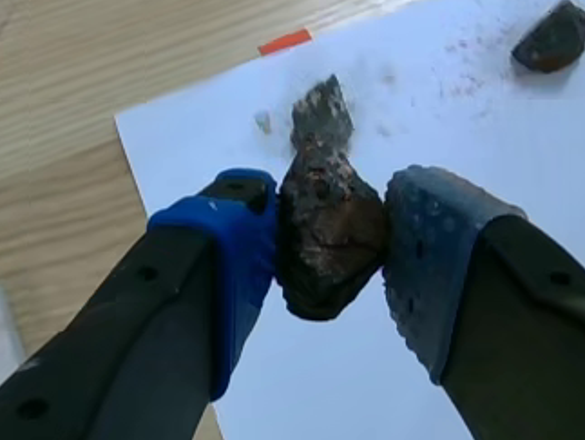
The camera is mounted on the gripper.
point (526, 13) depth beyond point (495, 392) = 16.4 centimetres.
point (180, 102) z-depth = 26.0 centimetres.
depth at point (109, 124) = 25.8 centimetres.
